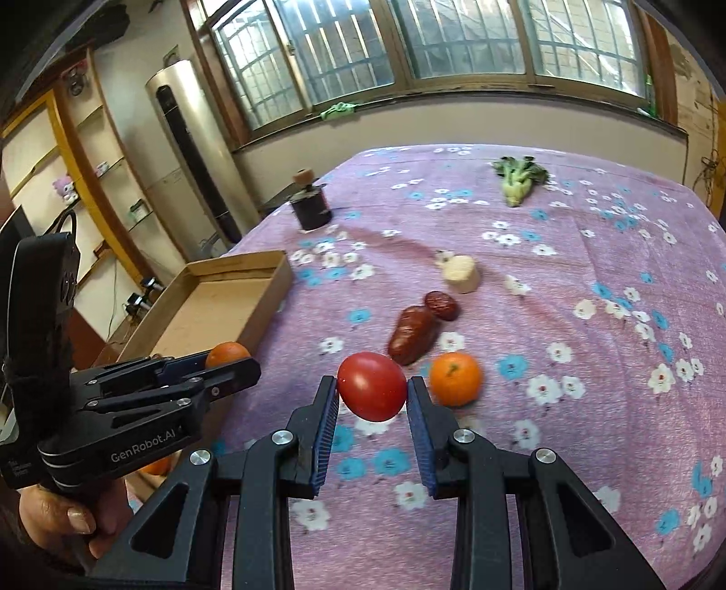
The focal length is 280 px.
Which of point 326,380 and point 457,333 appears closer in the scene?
point 326,380

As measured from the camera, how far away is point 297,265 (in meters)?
0.35

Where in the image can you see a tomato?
(371,392)

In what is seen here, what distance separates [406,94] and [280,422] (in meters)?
1.39

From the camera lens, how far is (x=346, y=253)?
1.114 feet

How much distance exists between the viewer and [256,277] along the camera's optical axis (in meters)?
0.35

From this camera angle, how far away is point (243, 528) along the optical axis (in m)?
0.04

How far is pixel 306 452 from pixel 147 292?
2051mm

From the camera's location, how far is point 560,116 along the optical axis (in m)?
0.74

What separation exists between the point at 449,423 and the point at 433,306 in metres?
0.15

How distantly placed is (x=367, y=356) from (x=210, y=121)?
209.4 cm

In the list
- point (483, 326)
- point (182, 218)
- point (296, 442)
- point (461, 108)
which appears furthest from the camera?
point (182, 218)

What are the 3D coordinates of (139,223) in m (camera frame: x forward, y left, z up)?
(1.378, 1.613, 0.621)

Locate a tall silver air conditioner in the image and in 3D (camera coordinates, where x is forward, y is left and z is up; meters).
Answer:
(195,150), at (1.335, 1.140, 1.059)

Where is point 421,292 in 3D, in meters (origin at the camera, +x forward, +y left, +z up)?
(0.259, -0.048, 0.019)

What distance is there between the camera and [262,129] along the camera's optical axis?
161.1 centimetres

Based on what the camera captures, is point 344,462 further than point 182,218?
No

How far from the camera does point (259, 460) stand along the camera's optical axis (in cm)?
6.6

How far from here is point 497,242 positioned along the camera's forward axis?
28.0cm
